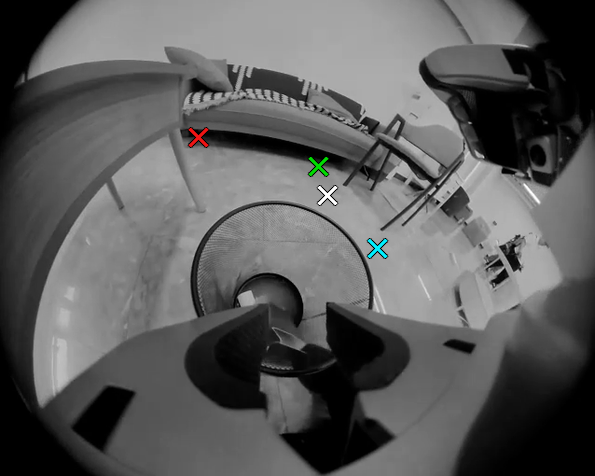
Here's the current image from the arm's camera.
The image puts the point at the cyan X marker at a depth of 65.2 cm.
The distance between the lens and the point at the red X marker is 87.6 cm.
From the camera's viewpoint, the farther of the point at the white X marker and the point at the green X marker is the point at the green X marker.
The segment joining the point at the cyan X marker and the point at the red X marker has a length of 152.8 cm.
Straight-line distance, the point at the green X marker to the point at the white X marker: 41.9 cm.
